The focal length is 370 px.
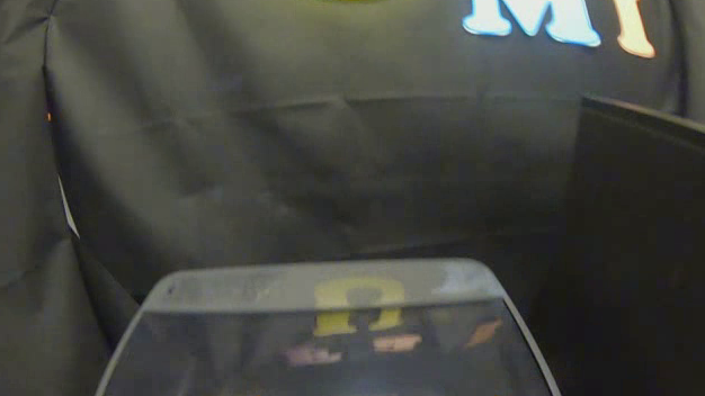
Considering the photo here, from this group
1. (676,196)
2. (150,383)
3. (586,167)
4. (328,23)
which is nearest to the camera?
(676,196)

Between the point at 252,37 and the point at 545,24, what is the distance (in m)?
0.658

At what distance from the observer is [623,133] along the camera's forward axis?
23.9cm

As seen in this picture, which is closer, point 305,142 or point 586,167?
point 586,167

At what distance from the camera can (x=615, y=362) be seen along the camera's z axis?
0.216 meters

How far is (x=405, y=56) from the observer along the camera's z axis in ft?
2.395

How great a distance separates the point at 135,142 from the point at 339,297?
0.543 metres

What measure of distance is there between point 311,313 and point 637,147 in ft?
1.074

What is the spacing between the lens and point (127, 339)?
0.281 m

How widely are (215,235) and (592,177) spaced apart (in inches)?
25.98

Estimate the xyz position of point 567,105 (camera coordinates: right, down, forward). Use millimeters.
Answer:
(508, -285, 768)

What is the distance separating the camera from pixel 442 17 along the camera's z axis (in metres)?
0.713

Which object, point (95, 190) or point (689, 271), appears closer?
point (689, 271)

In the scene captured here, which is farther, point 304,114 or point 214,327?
point 304,114

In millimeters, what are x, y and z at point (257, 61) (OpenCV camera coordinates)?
(-189, -318, 673)

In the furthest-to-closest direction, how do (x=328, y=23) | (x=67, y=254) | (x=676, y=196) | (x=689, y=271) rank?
1. (x=328, y=23)
2. (x=67, y=254)
3. (x=676, y=196)
4. (x=689, y=271)

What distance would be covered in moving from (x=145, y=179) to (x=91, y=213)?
0.464 feet

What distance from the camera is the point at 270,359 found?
29.0 cm

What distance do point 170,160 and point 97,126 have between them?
17.7 centimetres

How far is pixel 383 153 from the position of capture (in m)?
0.768

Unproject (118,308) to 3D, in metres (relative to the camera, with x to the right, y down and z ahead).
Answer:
(-0.506, 0.242, 0.639)

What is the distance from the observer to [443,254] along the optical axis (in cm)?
83.4

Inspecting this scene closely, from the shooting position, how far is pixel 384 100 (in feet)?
2.444
